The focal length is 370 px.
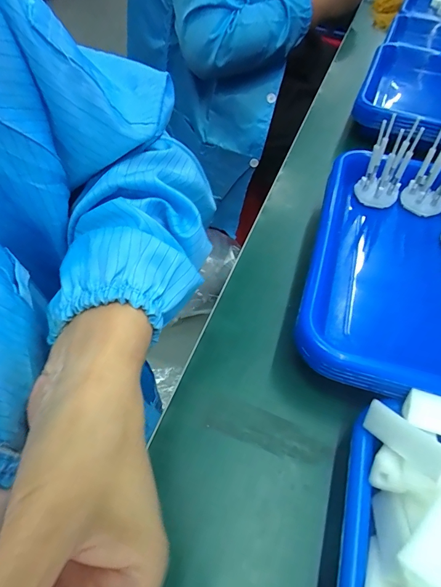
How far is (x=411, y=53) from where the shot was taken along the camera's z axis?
56.4 centimetres

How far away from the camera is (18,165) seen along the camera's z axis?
19.4 centimetres

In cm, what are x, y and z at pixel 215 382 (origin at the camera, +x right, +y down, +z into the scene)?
(-0.4, 6.3, 26.5)

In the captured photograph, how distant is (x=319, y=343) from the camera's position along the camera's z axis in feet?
0.76

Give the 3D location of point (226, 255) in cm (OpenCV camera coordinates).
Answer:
(1.7, -10.3, 100.3)

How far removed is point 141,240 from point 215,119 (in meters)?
0.78

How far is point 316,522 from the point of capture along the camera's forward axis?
21.0 centimetres

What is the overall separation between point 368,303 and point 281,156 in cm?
71.2

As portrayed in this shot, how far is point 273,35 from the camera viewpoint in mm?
734

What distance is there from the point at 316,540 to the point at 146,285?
167mm

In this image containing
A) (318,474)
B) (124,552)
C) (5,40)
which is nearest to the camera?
(124,552)

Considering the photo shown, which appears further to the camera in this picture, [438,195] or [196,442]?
[438,195]

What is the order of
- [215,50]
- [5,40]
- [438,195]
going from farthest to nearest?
[215,50] → [438,195] → [5,40]

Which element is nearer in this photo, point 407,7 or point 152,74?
point 152,74

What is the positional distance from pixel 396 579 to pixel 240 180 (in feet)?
2.98

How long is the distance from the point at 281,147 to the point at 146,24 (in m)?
0.41

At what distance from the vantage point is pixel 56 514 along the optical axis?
119 mm

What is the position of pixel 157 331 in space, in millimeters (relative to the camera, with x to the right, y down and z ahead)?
(-33, 20, 196)

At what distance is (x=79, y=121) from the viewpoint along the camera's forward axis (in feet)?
0.66

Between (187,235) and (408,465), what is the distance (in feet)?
0.57

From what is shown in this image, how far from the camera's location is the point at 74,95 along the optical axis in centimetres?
19.3

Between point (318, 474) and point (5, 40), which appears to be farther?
point (318, 474)

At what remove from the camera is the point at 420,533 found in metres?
0.16
